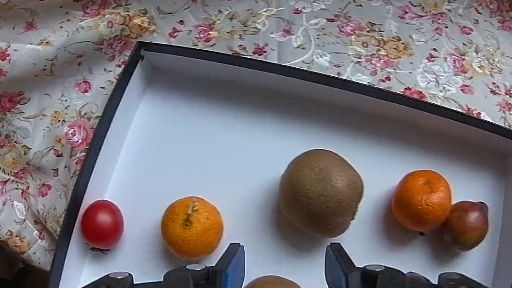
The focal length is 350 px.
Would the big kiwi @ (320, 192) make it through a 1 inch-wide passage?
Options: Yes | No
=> No
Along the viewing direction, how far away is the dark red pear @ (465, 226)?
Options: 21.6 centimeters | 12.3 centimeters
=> 21.6 centimeters
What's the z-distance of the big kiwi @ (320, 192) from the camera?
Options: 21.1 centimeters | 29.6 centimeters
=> 21.1 centimeters
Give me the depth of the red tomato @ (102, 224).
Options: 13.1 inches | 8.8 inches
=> 8.8 inches
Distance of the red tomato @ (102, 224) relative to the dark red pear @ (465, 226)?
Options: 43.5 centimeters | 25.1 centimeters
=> 25.1 centimeters
